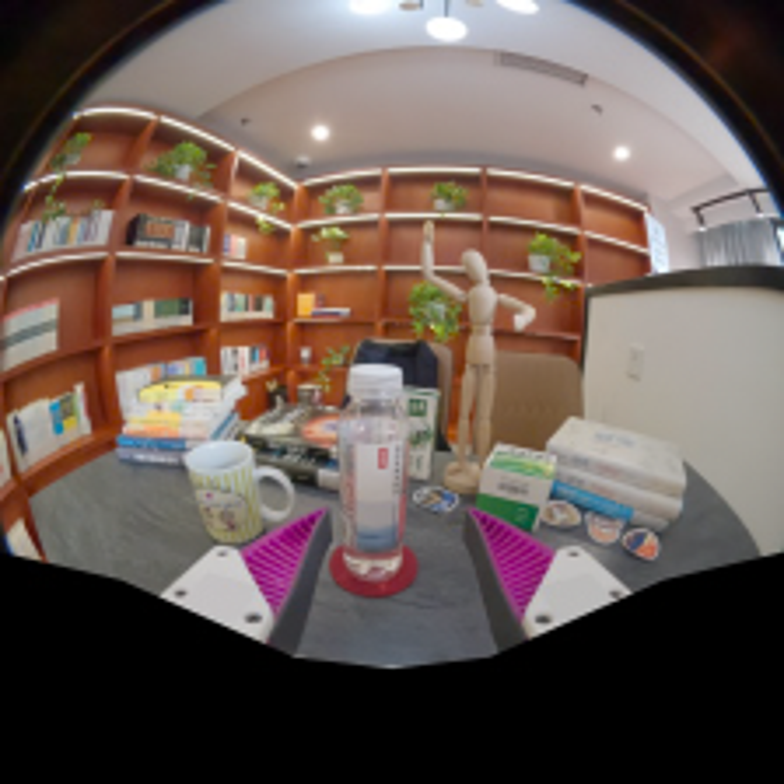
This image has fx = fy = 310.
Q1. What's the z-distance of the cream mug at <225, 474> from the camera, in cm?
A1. 25.1 cm

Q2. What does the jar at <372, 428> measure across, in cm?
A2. 4.7 cm

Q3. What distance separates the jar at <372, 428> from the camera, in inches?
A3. 8.4 in

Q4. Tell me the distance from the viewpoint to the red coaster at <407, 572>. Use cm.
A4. 25.5 cm

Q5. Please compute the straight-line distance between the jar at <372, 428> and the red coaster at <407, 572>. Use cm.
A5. 15.5 cm

